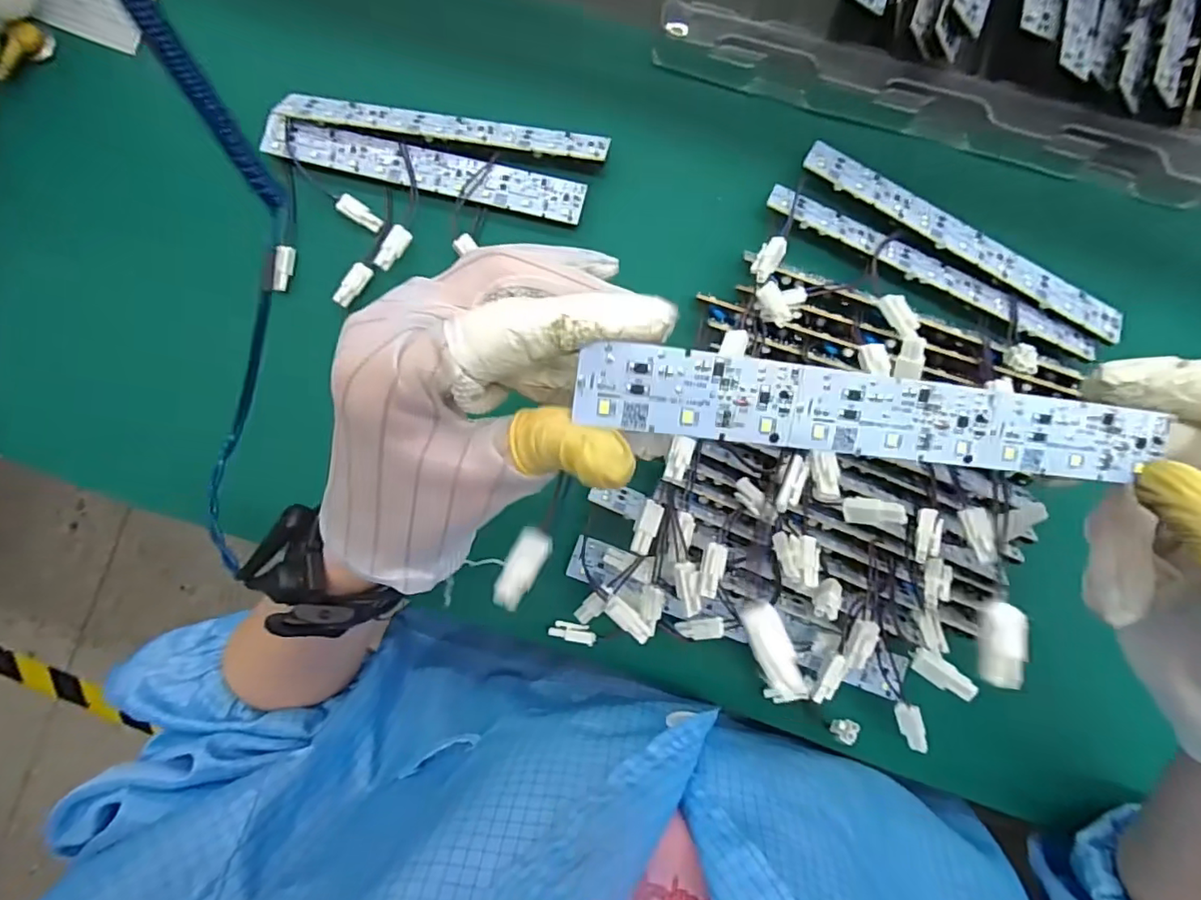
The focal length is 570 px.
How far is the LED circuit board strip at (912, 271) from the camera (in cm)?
31.5
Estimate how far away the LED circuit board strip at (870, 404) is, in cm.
17.0
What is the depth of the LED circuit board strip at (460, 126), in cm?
33.0
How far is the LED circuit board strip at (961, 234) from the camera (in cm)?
31.5
